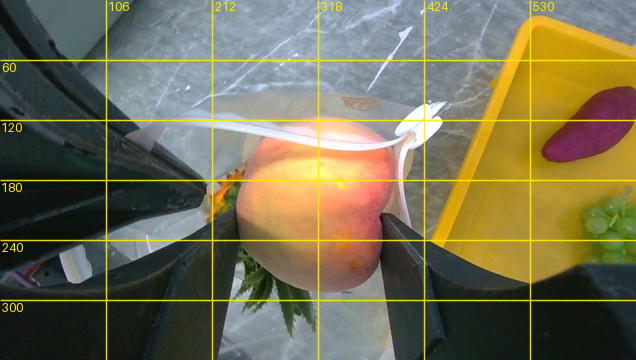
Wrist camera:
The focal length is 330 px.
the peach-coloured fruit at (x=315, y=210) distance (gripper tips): 0.03 metres
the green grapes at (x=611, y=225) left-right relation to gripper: Right
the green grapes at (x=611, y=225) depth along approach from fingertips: 0.09 metres
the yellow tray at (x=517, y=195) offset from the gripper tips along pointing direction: 0.14 metres
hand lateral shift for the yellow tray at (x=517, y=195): Right by 0.22 metres
